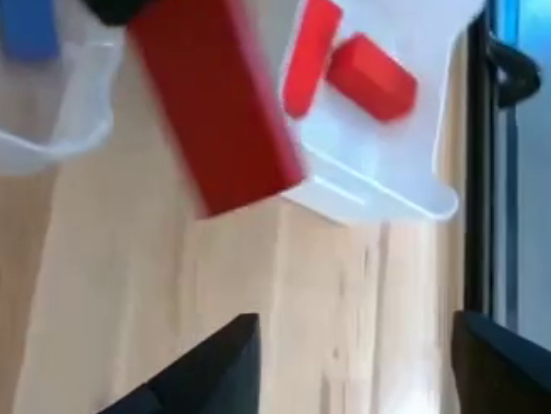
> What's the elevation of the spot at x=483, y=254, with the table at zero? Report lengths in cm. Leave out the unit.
1.5
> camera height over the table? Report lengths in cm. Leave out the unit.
29.1
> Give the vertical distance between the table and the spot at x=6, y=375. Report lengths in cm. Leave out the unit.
0.0
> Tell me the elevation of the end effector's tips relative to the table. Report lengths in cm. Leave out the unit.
20.8
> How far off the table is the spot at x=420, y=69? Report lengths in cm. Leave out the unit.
3.3
